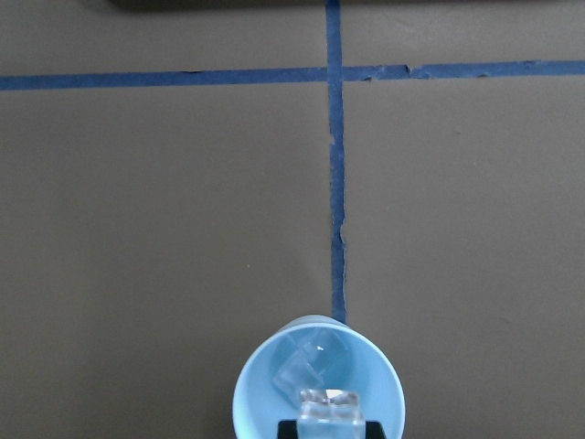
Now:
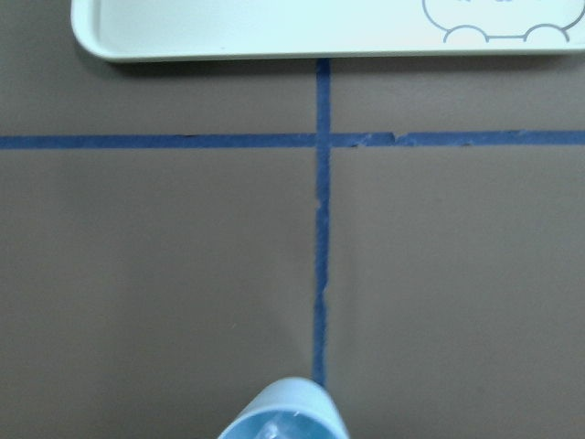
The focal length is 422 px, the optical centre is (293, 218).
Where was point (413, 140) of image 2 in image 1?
[428, 72]
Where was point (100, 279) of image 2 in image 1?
[103, 224]
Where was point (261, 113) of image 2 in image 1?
[270, 48]
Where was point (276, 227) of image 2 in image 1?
[289, 164]
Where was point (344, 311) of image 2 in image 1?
[362, 249]
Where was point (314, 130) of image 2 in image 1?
[325, 64]
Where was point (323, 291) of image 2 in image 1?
[340, 227]
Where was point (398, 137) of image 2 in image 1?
[412, 70]
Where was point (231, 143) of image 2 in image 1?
[239, 79]
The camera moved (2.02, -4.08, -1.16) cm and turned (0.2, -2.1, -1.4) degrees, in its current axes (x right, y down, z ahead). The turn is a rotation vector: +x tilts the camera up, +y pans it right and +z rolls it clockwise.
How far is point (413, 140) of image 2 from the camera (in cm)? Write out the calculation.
Match in image 1: (428, 72)
Lens distortion: small
Without the rotation = (428, 72) rotated by (-0.2, 2.1, 1.4) degrees = (449, 75)
Shift in y = 75 − 140 = -65 px
Pixels from centre = 75 − 218 = -143 px
Depth = (focal length × move down − pixels from centre × move ahead) / shift = (422 × (-4.08) − (-143) × (-1.16)) / (-65) = (-1721.76 − 165.88) / (-65) = -1887.64 / (-65) = 29.0 cm
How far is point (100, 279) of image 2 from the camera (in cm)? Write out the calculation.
Match in image 1: (103, 224)
Lens distortion: small
Without the rotation = (103, 224) rotated by (-0.2, 2.1, 1.4) degrees = (121, 221)
Shift in y = 221 − 279 = -58 px
Pixels from centre = 221 − 218 = 3 px
Depth = (focal length × move down − pixels from centre × move ahead) / shift = (422 × (-4.08) − 3 × (-1.16)) / (-58) = (-1721.76 − (-3.48)) / (-58) = -1718.28 / (-58) = 29.6 cm
